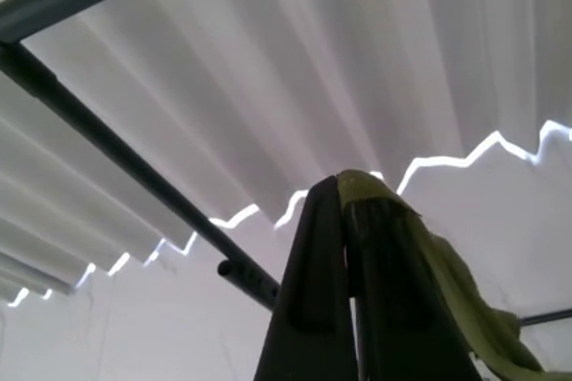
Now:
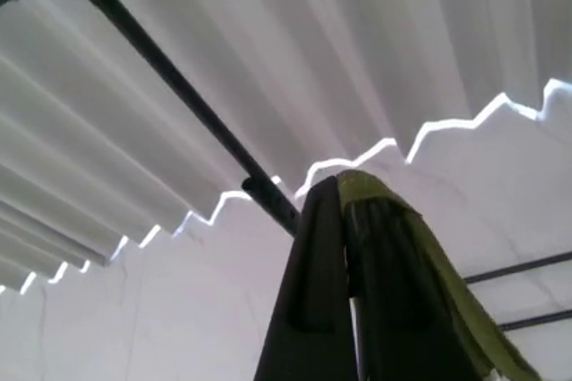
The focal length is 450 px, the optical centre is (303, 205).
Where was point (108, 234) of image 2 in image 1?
[75, 263]
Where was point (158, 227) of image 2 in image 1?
[128, 256]
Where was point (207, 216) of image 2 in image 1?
[181, 246]
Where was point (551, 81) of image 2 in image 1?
[548, 122]
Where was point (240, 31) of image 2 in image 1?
[221, 60]
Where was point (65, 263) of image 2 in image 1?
[26, 289]
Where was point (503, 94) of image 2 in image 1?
[497, 133]
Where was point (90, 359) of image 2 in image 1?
out of view
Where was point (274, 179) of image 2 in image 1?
[254, 209]
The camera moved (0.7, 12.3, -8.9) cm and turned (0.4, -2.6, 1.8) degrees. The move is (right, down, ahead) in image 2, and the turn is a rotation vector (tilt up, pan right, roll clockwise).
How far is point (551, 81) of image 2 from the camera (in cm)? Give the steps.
Match in image 1: (548, 122)
Lens distortion: small
With the camera's turn undone = (548, 122) rotated by (-0.4, 2.6, -1.8) degrees = (572, 115)
Disparity in y = 115 - 81 = 34 px
Pixels from centre = 115 - 205 = -90 px
Depth = (focal length × move down - pixels from centre × move ahead) / disparity = (450 × 12.3 - (-90) × (-8.9)) / 34 = (5535 - 801) / 34 = 4734 / 34 = 139.2 cm
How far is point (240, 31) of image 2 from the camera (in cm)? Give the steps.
Match in image 1: (221, 60)
Lens distortion: small
With the camera's turn undone = (221, 60) rotated by (-0.4, 2.6, -1.8) degrees = (238, 67)
Disparity in y = 67 - 31 = 36 px
Pixels from centre = 67 - 205 = -138 px
Depth = (focal length × move down - pixels from centre × move ahead) / disparity = (450 × 12.3 - (-138) × (-8.9)) / 36 = (5535 - 1228.2) / 36 = 4306.8 / 36 = 119.6 cm
